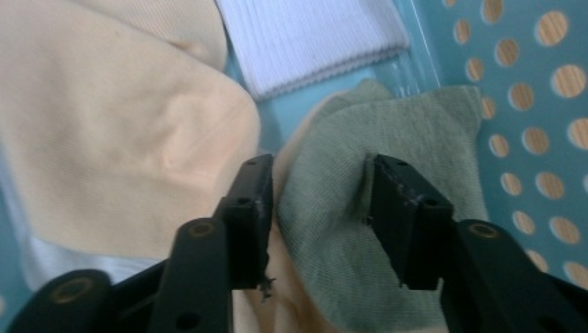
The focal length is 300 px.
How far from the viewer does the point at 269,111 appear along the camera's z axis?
13.0cm

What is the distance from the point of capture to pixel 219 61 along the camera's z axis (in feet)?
0.397

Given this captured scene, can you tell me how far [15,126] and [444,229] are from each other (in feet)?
0.436

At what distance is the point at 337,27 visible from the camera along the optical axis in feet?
0.407

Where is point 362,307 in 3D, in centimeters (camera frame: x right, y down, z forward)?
(2.2, 4.4, 9.3)

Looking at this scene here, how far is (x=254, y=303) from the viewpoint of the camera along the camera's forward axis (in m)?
0.102

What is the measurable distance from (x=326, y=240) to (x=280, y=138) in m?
0.052

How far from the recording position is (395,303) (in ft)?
0.290

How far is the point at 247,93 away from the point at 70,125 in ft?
0.208

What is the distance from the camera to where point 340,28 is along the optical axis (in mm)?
124

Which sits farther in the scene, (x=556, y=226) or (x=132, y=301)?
(x=556, y=226)

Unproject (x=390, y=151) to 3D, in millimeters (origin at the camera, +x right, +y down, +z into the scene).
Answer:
(30, -4, 95)

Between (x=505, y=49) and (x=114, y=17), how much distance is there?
0.136 m

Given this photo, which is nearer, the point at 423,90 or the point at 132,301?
the point at 132,301

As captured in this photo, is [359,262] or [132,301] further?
[359,262]

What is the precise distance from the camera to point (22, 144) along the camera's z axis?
0.327ft

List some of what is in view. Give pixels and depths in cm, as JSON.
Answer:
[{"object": "green sock", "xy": [361, 208], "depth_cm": 9.0}]

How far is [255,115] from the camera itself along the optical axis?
11.4cm
